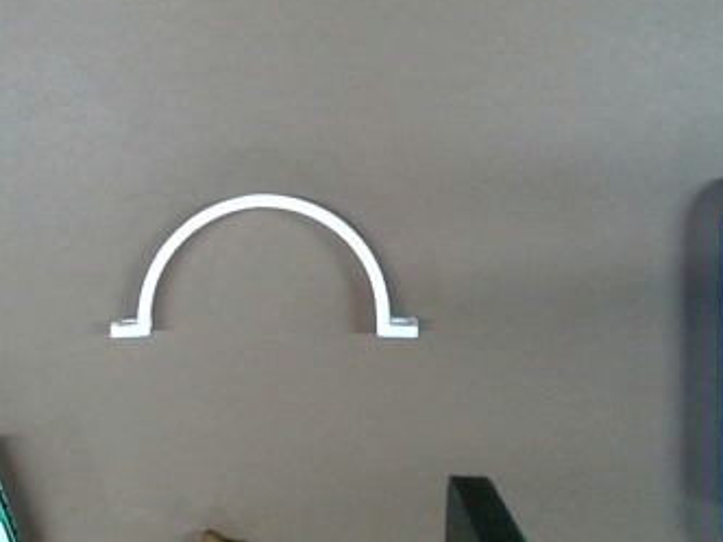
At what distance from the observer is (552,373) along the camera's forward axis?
23.37 inches

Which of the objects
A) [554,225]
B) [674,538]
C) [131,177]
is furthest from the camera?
[674,538]

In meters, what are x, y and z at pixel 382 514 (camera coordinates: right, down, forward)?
(0.012, 0.166, 0.597)

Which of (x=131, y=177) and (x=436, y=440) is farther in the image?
(x=436, y=440)

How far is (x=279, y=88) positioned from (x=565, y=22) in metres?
0.190

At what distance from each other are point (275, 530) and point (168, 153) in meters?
0.268

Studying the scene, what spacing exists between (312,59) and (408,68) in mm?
63

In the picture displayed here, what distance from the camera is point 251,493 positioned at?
1.921ft

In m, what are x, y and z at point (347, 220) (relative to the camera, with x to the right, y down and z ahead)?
(-0.010, -0.034, 0.562)

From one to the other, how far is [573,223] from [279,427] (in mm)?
239

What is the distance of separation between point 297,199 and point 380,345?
0.370 feet

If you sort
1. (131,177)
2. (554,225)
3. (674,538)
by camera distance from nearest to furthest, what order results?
(131,177)
(554,225)
(674,538)

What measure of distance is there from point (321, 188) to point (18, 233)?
0.671 feet

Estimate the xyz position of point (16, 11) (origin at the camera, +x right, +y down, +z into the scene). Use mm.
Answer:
(-225, -169, 516)

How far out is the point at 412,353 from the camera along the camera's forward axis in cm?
58.1

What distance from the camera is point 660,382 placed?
1.977 feet

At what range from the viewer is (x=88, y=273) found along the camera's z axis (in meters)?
0.549

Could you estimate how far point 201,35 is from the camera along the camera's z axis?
0.532 m

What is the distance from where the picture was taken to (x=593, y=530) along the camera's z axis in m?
0.615

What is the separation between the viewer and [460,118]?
55.9cm

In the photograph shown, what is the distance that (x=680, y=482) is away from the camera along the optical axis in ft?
2.019

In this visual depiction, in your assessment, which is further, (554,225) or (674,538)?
(674,538)
